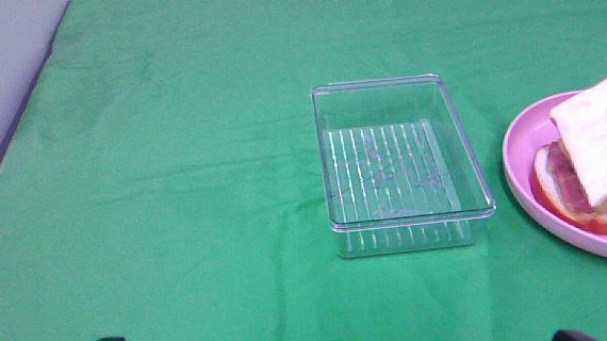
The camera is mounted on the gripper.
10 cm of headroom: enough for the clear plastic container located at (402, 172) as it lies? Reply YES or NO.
YES.
